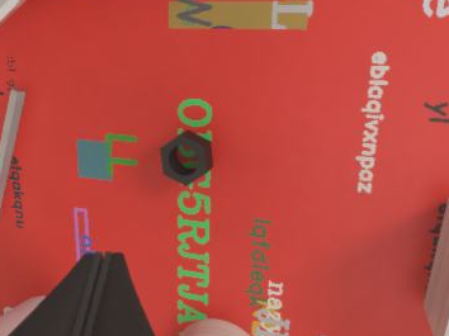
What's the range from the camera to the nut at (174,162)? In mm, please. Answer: 181
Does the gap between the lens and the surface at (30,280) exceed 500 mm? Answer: nope
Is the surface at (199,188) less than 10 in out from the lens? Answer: yep
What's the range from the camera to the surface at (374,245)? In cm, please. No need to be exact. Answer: 17
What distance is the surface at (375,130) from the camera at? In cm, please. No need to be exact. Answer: 16
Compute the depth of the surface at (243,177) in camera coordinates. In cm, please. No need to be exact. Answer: 18
